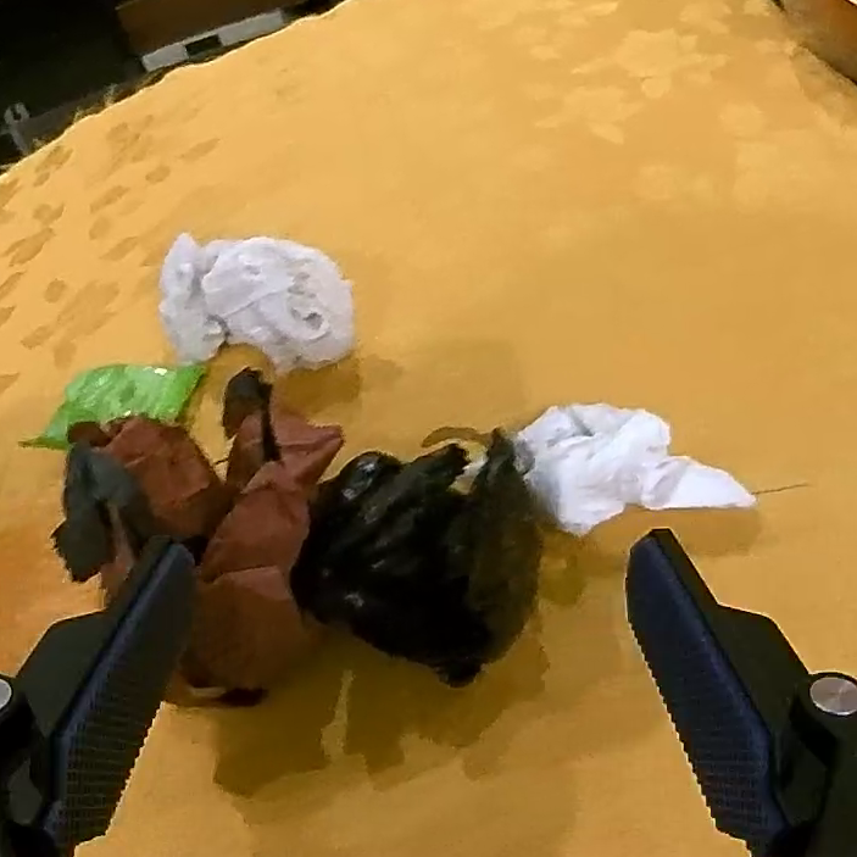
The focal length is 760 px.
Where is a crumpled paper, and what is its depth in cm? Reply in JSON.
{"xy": [261, 298], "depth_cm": 26.1}
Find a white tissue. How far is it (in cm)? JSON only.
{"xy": [608, 468], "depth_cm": 19.8}
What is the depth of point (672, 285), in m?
0.268
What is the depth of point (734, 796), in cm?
7.0
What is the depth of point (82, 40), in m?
1.221
